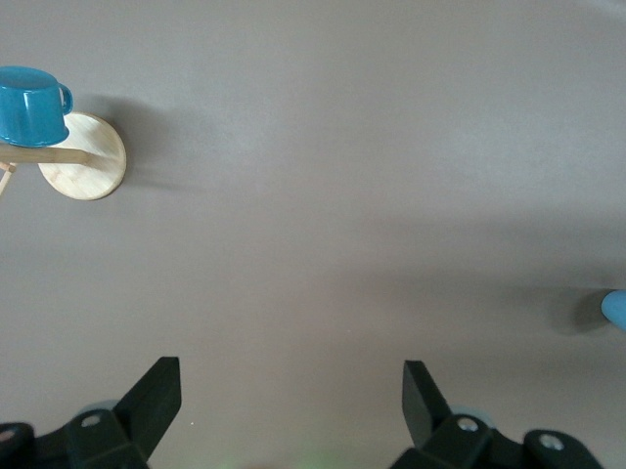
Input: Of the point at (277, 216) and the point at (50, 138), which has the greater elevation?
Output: The point at (50, 138)
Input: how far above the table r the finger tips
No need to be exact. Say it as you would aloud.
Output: Four hundred forty-two millimetres
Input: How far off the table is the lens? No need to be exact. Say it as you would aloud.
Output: Five hundred ninety-three millimetres
